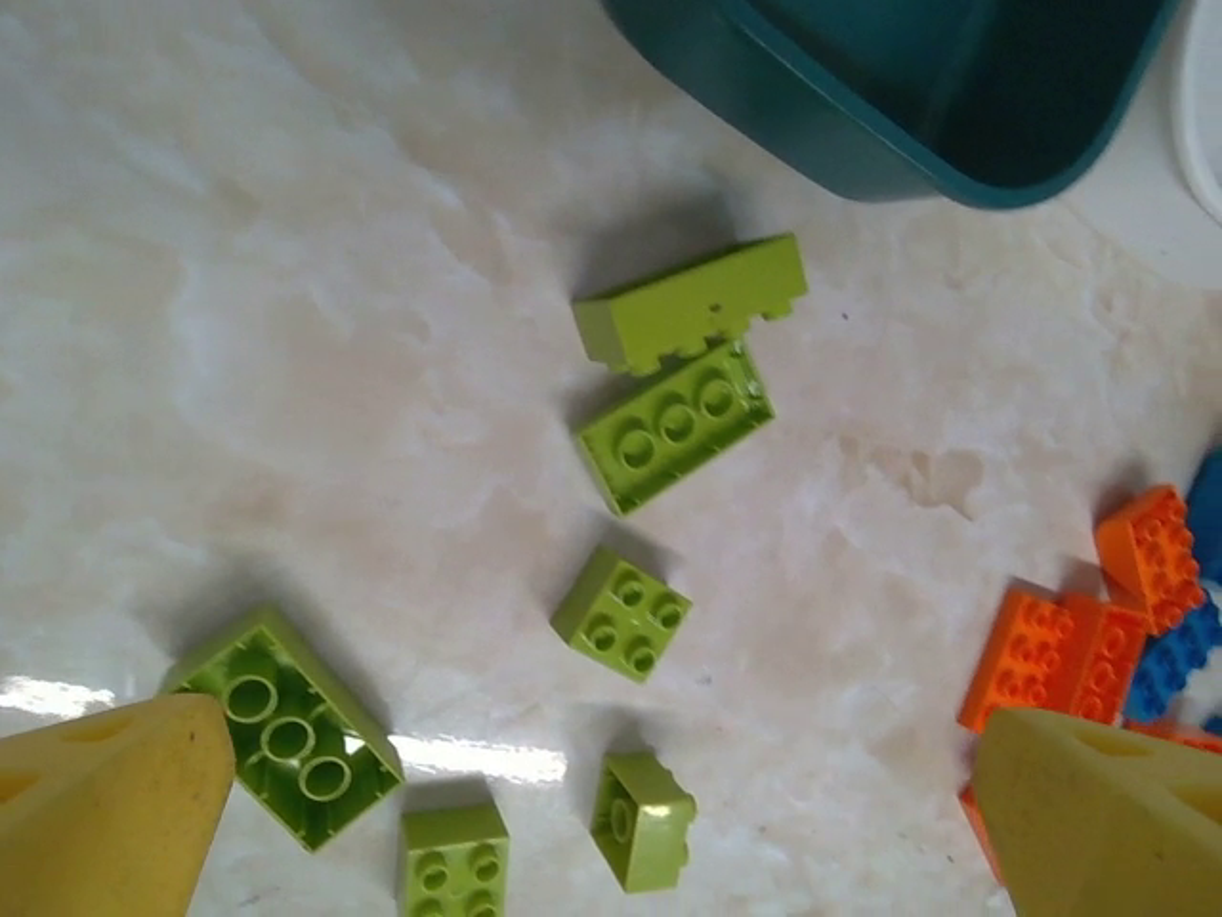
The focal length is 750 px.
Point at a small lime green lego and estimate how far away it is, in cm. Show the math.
Position in the image: (617, 616)
Edge pixels: (573, 587), (666, 645)
Apparent size = sqrt((666 - 573)**2 + (645 - 587)**2) = 110 px
True size ~ 3.5 cm
Distance from the camera = focal length * true size / apparent size = 750 * 3.5 / 110 = 23.9 cm
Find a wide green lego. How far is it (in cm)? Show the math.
Position in the image: (316, 759)
Edge pixels: (216, 635), (358, 815)
Apparent size = sqrt((358 - 216)**2 + (815 - 635)**2) = 229 px
True size ~ 6.5 cm
Distance from the camera = focal length * true size / apparent size = 750 * 6.5 / 229 = 21.3 cm
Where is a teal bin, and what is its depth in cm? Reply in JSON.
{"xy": [982, 104], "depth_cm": 25.6}
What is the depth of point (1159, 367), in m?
0.338
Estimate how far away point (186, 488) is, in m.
0.203
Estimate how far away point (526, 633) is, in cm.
24.6
